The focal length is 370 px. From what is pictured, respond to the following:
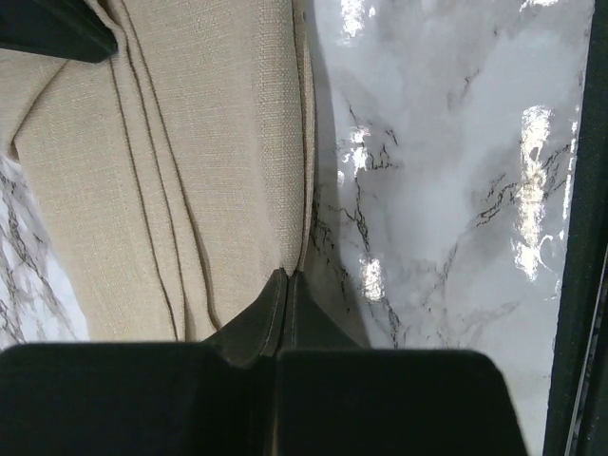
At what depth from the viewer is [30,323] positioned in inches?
10.60

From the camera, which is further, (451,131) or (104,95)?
(104,95)

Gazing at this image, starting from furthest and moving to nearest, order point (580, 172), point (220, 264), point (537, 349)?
point (220, 264) > point (537, 349) > point (580, 172)

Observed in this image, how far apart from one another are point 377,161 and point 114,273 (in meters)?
0.15

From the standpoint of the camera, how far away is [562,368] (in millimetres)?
159

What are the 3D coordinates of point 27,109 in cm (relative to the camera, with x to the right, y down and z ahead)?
(-13.5, -5.9, 17.8)

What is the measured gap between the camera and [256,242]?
17.9 centimetres

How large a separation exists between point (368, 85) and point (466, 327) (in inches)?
4.44

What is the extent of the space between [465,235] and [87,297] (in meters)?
0.21

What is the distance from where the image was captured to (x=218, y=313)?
20.1 cm

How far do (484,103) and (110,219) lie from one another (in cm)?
18.3

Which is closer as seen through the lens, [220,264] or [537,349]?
[537,349]

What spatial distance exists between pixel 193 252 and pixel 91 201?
6.1 cm

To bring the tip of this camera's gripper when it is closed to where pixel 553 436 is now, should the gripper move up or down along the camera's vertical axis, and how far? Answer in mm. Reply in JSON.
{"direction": "down", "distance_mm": 77}

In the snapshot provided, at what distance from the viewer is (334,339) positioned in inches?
3.19

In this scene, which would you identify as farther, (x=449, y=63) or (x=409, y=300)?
(x=409, y=300)

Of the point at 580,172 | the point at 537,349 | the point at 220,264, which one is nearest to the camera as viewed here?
the point at 580,172

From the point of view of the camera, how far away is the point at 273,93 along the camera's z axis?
0.14 metres

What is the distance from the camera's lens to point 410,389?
31 millimetres

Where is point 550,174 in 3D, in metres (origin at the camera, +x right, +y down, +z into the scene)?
(0.090, -0.021, 0.136)

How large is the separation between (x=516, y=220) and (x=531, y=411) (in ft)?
0.31

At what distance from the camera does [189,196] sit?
181 mm

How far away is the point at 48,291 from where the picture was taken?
249 millimetres

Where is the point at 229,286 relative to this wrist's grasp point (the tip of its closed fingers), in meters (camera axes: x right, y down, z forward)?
(-0.034, 0.009, 0.044)

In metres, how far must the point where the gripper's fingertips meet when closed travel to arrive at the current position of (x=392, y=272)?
0.05

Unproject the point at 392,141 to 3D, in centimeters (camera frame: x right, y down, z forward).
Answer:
(3.5, -3.7, 14.9)

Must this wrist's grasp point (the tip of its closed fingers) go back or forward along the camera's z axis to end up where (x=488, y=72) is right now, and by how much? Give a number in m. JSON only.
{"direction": "back", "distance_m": 0.018}
